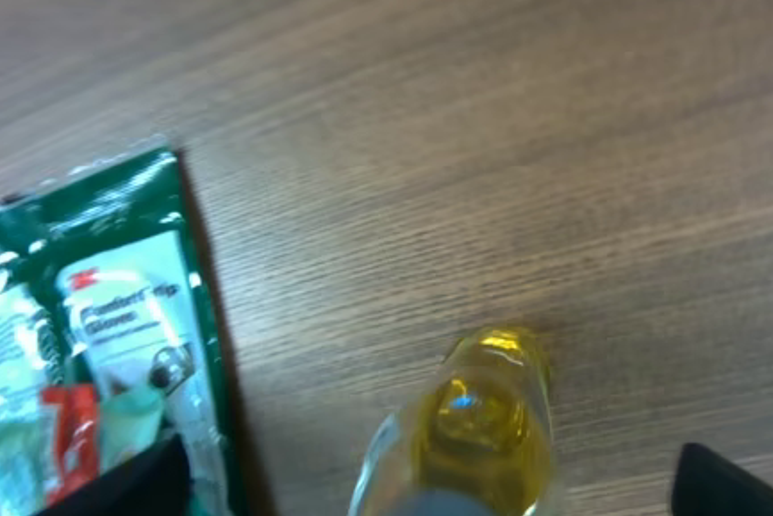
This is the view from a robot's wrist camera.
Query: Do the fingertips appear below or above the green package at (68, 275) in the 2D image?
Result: below
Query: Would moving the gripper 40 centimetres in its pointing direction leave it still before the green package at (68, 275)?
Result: no
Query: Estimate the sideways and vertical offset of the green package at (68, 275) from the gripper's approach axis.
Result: 167 millimetres to the left, 46 millimetres down
